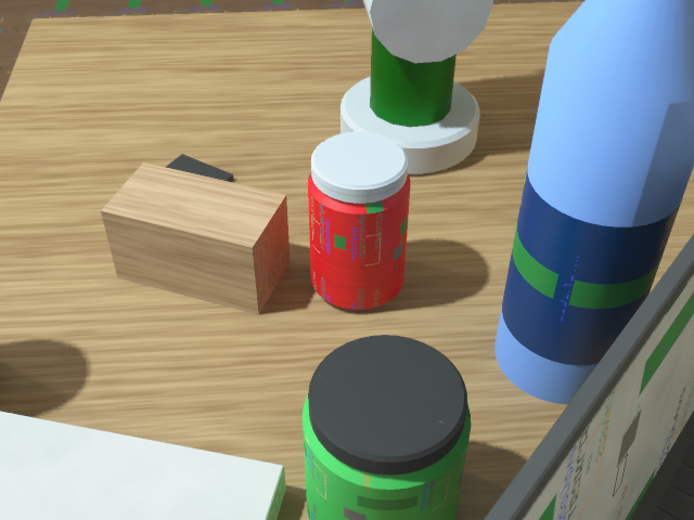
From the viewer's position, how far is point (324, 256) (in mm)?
592

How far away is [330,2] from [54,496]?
2.142 m

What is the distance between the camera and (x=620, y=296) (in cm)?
49.3

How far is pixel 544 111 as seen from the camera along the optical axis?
1.474ft

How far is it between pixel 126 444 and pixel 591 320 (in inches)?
11.26

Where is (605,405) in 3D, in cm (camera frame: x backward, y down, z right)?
(-32.6, 5.6, 10.0)

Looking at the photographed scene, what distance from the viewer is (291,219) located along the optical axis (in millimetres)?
698

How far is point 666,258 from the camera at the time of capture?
66.5cm

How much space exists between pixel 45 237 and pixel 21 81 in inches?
9.81

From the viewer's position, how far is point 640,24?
395 millimetres

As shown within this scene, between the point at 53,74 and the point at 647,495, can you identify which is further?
the point at 53,74

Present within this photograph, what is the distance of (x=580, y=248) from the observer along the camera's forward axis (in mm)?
471

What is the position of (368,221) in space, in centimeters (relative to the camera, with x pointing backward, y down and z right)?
(-55.9, -2.5, 1.4)

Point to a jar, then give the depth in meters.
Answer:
[358, 219], 0.557 meters

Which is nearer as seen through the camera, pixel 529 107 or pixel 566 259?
pixel 566 259

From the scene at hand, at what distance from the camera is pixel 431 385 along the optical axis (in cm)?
43.5

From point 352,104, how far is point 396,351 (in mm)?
362

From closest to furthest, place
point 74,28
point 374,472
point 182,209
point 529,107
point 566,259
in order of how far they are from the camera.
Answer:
point 374,472 < point 566,259 < point 182,209 < point 529,107 < point 74,28

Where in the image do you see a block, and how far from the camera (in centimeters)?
(198,236), 58.5 centimeters
